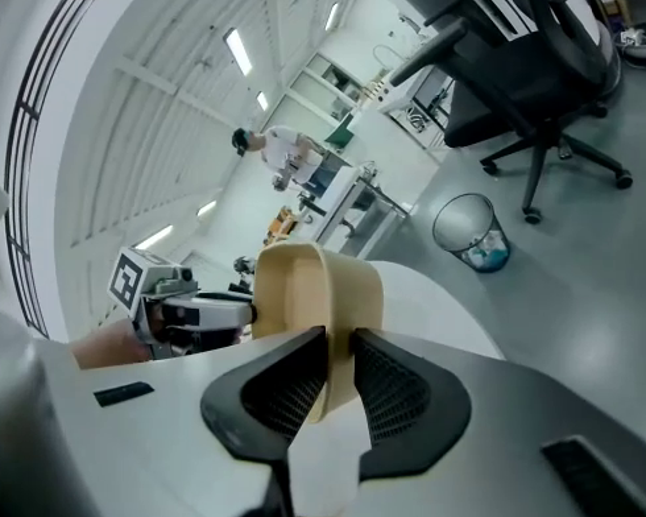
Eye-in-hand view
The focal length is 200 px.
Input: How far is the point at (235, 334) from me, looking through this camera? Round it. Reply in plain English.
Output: It's 0.2 metres away.
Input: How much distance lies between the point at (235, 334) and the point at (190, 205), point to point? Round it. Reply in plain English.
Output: It comes to 5.0 metres.
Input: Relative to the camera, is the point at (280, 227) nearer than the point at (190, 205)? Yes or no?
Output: No.
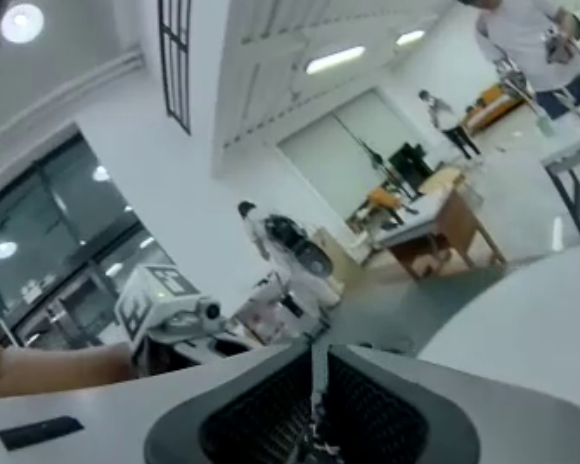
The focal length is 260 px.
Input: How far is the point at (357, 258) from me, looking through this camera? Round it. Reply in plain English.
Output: It's 3.8 metres away.
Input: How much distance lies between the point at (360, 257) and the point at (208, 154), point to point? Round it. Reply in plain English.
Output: It comes to 2.6 metres.
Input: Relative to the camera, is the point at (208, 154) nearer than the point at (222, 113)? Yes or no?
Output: No.
